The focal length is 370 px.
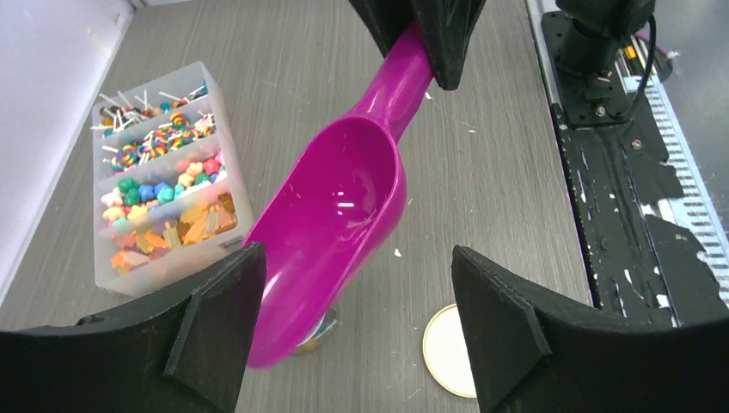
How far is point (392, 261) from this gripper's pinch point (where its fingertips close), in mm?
267

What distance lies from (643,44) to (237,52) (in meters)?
0.591

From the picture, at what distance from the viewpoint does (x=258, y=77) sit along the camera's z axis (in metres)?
0.578

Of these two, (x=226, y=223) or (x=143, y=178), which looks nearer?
(x=226, y=223)

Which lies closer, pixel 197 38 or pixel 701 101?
pixel 701 101

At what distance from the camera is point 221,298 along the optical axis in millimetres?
104

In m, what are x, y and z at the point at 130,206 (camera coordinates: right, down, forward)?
(-0.294, -0.004, 0.463)

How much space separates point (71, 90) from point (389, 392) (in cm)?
67.3

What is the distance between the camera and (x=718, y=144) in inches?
15.91

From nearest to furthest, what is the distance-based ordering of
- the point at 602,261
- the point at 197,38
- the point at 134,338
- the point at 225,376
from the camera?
the point at 134,338, the point at 225,376, the point at 602,261, the point at 197,38

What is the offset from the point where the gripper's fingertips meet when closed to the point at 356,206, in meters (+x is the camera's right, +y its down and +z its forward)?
(-0.002, -0.019, 0.044)

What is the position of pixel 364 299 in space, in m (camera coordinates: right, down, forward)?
(0.000, 0.097, 0.399)

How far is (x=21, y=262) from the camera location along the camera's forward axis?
495 mm

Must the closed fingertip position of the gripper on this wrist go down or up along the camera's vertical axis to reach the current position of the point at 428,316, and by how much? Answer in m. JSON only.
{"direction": "down", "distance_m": 0.092}

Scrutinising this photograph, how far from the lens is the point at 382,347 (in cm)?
37.4

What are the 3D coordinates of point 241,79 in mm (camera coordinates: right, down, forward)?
(-194, -204, 582)

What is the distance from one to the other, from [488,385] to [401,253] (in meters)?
0.307

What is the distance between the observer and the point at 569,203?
40.6cm

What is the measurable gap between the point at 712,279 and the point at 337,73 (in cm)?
50.1

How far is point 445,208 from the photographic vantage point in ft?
1.407

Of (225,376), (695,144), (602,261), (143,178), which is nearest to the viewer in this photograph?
(225,376)

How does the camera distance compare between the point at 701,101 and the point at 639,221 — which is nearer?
the point at 639,221

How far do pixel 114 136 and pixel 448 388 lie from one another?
0.518 m

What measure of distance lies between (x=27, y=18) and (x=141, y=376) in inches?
28.68

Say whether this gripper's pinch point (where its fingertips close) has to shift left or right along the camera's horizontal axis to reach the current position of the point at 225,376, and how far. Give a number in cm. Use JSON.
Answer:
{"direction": "left", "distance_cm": 3.8}

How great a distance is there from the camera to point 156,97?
1.798 ft

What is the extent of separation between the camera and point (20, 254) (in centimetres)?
50.3
